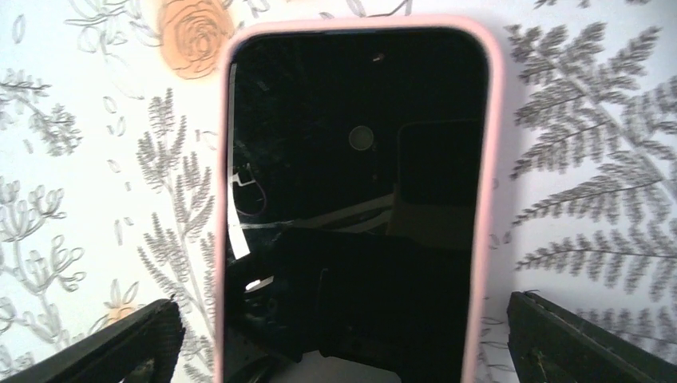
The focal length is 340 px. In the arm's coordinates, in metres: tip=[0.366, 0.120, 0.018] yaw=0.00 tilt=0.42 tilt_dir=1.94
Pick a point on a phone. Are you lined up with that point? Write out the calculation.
Phone: pixel (350, 159)
Going straight down, the gripper lands at: (349, 310)
Error right in the image: about 0.001 m
Error up in the image: about 0.044 m
Image right, in the arm's axes = (cos(yaw), sin(yaw)) = (cos(0.00), sin(0.00)) = (1.000, 0.000)
Image up, in the arm's axes = (-sin(yaw), cos(yaw)) = (0.000, 1.000)
Move = error right * image right + error up * image up = 0.001 * (1.000, 0.000) + 0.044 * (0.000, 1.000) = (0.001, 0.044) m
Target = tip + move = (0.366, 0.120) + (0.001, 0.044) = (0.367, 0.164) m
Distance to move = sqrt(0.001^2 + 0.044^2) = 0.044 m
Lined up (within 0.02 m)? 0.044 >= 0.02, so no
